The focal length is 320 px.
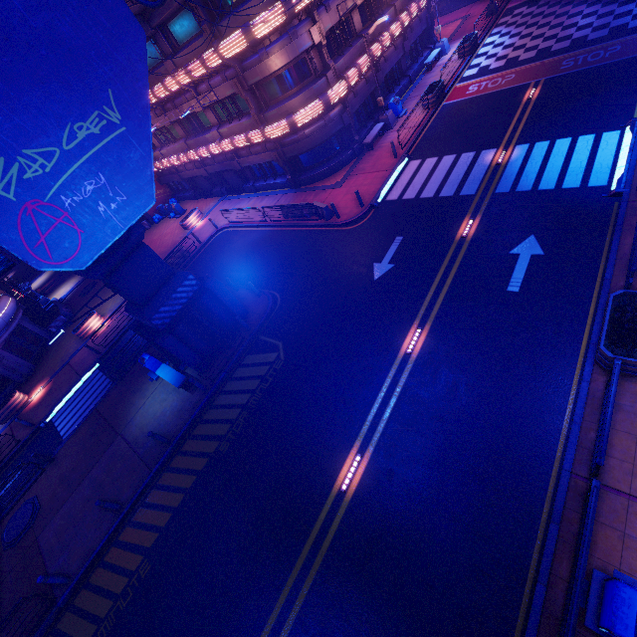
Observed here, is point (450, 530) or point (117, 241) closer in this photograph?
point (450, 530)

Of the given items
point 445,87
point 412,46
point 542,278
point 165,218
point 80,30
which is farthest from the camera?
point 165,218

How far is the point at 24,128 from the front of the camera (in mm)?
8102

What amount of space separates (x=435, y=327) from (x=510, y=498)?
570cm

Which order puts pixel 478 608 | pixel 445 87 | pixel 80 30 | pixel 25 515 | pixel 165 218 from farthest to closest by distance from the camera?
pixel 165 218 > pixel 445 87 > pixel 25 515 > pixel 80 30 > pixel 478 608

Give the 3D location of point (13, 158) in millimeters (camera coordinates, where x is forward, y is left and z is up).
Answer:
(8047, 7707, 4036)

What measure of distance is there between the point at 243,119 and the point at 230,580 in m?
25.2

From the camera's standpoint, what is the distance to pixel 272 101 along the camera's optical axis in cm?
2030

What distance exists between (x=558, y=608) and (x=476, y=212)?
1370 cm

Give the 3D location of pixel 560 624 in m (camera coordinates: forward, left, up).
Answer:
(6.29, -4.79, -6.05)

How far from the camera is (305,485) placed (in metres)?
10.4

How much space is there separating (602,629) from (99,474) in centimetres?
1784

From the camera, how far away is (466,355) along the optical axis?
35.1ft

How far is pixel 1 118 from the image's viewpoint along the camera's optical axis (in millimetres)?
7781

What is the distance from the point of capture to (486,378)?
9.95m

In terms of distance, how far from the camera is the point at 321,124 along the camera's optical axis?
21.1 metres

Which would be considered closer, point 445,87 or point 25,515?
point 25,515

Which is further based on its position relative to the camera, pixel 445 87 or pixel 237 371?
pixel 445 87

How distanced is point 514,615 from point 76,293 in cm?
4012

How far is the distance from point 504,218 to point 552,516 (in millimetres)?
11179

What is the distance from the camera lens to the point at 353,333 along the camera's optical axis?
13422mm

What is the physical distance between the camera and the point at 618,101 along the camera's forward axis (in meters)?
15.0

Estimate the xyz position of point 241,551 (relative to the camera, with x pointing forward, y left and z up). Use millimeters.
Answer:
(10023, 2428, -7345)
